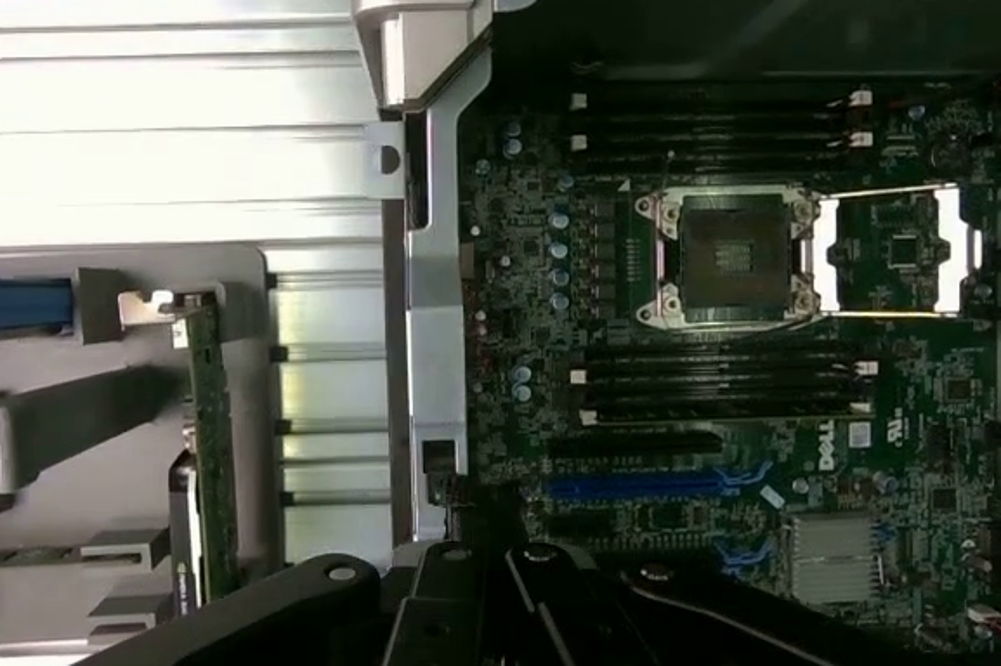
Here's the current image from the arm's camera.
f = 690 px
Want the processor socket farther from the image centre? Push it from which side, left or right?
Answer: Left
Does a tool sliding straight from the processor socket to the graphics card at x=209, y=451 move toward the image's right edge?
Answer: No
